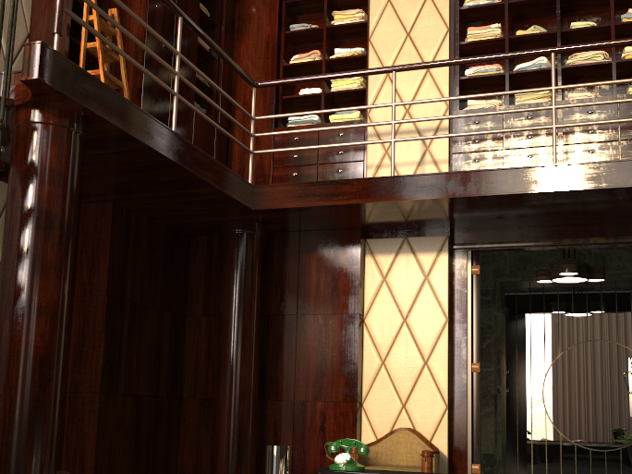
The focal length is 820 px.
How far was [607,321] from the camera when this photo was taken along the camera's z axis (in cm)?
702

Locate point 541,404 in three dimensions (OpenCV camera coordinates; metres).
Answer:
(1.96, 1.45, 7.05)

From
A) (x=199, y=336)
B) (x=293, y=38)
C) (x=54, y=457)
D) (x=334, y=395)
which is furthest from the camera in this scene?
(x=293, y=38)

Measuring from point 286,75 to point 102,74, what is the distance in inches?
83.5

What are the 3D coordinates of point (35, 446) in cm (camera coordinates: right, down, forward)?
(-118, 88, 339)

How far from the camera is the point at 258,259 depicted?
5.70 meters

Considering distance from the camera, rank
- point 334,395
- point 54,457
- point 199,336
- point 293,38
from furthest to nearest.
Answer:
point 293,38, point 199,336, point 334,395, point 54,457

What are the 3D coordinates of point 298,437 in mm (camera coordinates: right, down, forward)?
(-119, 1391, 5618)

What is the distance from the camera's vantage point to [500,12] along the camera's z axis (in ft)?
20.3

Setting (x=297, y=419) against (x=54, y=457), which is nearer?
(x=54, y=457)

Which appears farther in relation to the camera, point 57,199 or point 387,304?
point 387,304

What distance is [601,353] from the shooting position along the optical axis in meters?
6.98

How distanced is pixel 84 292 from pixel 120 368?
21.2 inches

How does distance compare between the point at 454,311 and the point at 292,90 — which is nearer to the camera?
the point at 454,311

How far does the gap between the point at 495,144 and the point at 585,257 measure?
171cm

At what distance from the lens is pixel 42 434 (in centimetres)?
342

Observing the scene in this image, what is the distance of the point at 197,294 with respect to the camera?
20.1 feet

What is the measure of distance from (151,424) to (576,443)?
11.9ft

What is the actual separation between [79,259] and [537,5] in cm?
371

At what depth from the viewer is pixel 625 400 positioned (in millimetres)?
6834

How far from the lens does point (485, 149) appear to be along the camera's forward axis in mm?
5782

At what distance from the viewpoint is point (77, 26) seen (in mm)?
5395

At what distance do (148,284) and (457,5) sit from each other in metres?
3.04
